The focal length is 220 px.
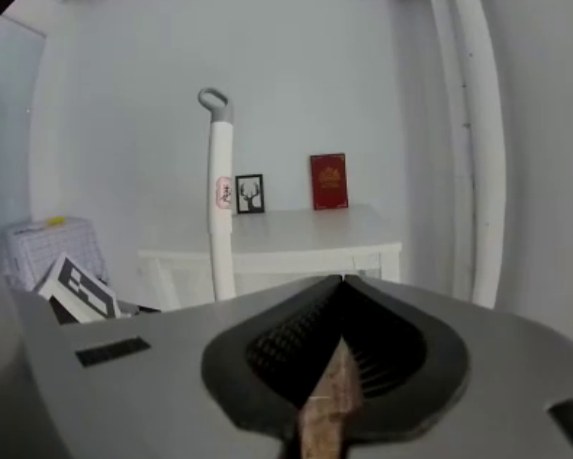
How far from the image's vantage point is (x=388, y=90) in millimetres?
863

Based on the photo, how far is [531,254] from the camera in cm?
50.7

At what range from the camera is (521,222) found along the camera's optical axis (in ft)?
1.77

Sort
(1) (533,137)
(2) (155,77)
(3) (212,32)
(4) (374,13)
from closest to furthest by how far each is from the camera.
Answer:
1. (1) (533,137)
2. (4) (374,13)
3. (3) (212,32)
4. (2) (155,77)

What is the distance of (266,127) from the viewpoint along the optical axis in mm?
1062

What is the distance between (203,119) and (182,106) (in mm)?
180

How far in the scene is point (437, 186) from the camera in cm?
93.8

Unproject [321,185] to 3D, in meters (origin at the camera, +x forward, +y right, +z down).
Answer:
(1.042, 0.164, -0.211)

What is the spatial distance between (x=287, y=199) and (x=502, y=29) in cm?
124.7

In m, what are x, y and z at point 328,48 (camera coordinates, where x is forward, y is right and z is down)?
(0.872, 0.168, -0.916)

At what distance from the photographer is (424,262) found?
1.07 meters

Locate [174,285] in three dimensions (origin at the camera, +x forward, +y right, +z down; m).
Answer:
(1.470, -0.729, 0.377)

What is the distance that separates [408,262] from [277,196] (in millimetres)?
782

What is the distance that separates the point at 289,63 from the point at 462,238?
46.34 inches

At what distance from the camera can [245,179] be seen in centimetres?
115.9

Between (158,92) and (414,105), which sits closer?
(414,105)

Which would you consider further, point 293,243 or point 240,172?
point 240,172

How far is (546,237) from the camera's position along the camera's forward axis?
427 mm

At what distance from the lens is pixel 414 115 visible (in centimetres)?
86.6

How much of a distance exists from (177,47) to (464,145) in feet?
5.41

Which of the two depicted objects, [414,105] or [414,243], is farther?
[414,243]

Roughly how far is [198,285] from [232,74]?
124.0cm

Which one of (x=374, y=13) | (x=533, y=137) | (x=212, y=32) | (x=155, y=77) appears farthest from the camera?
(x=155, y=77)
